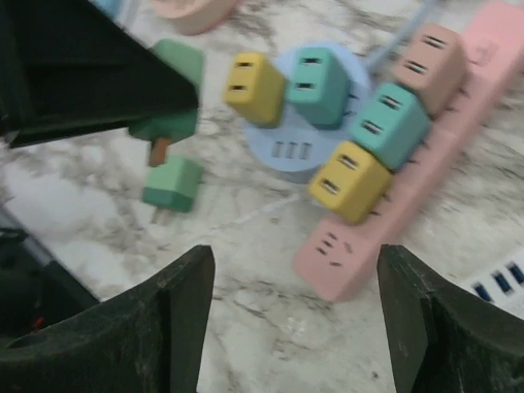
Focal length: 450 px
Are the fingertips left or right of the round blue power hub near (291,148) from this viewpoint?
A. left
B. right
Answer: B. right
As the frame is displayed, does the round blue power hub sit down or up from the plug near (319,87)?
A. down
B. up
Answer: A. down
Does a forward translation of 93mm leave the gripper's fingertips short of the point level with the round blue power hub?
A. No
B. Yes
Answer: B. Yes
